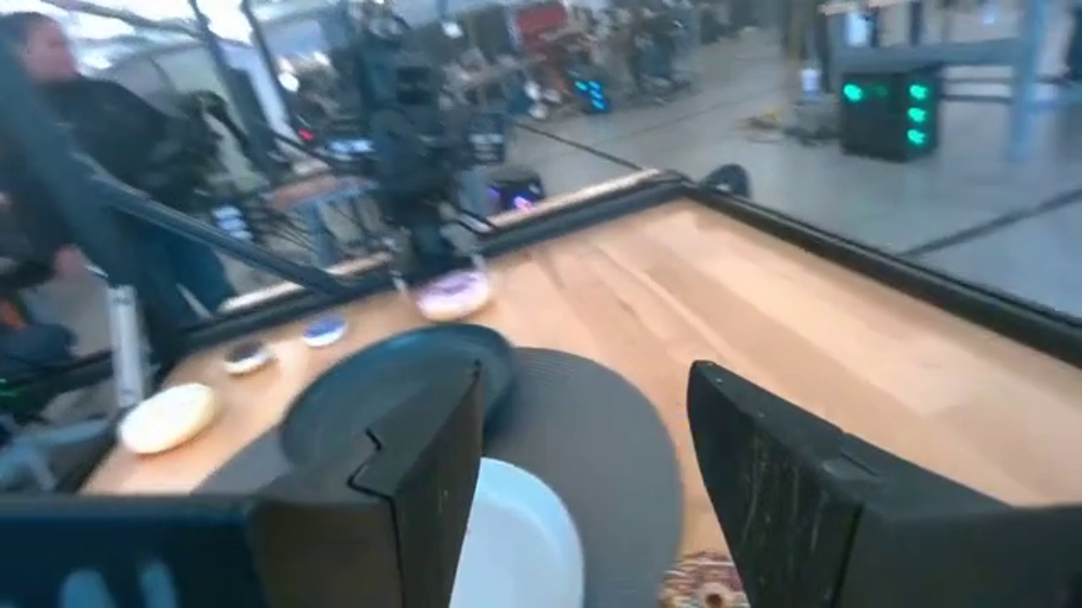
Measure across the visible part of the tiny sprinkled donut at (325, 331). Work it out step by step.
True span ≈ 5.3 cm
Edge pixels: (302, 337), (345, 326)
Span in the image = √((345 − 302)² + (337 − 326)²) = 44 px
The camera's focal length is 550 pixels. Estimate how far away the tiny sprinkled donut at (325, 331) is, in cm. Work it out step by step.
Depth = focal length × true span ÷ span in the image = 550 × 5.3 ÷ 44 = 66.2 cm
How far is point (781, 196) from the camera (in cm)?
330.5
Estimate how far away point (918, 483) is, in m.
0.063
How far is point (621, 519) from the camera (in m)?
0.302
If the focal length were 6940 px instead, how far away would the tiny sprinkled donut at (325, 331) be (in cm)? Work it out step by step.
Depth = focal length × true span ÷ span in the image = 6940 × 5.3 ÷ 44 = 836.0 cm
